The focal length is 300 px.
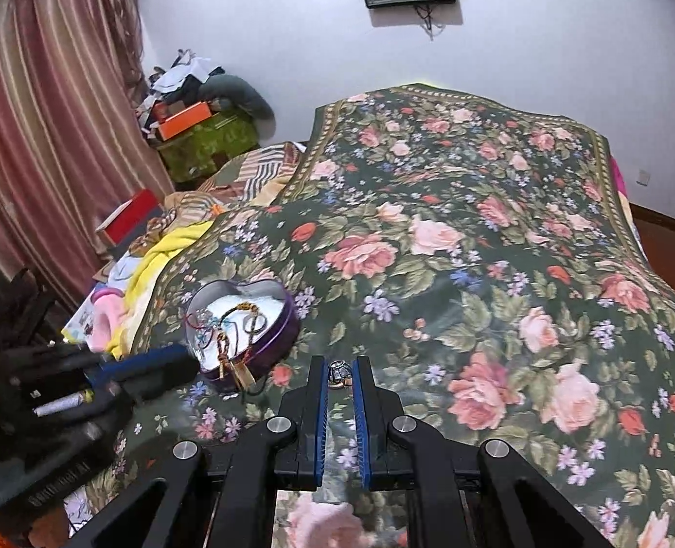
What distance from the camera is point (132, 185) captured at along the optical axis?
1.450 meters

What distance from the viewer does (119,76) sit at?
120.2 centimetres

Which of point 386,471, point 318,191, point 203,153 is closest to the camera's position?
point 386,471

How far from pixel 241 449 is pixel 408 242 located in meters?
0.245

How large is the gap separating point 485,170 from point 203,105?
139.6cm

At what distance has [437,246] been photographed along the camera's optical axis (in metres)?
0.271

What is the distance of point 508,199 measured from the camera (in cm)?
38.9

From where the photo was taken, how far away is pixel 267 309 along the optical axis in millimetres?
245

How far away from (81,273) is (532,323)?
1895 mm

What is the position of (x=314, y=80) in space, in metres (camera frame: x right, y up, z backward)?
(-0.116, 1.036, -1.363)

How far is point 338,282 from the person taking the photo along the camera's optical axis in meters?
0.258

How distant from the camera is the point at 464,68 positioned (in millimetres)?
1046

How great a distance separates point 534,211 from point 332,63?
4.362 feet

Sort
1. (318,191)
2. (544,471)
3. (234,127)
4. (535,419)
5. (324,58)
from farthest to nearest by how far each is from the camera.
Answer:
1. (234,127)
2. (324,58)
3. (318,191)
4. (535,419)
5. (544,471)

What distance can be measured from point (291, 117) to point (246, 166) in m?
0.721

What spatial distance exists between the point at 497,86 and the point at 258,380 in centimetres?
148.6

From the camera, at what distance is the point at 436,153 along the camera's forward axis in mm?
542

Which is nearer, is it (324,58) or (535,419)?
(535,419)

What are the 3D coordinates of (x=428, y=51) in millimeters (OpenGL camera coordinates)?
(416, 1026, -1055)

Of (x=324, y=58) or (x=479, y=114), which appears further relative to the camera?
(x=324, y=58)

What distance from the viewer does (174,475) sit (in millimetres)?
51

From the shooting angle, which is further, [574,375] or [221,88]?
[221,88]

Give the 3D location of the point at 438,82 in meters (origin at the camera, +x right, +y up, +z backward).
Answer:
(0.474, 0.910, -1.156)
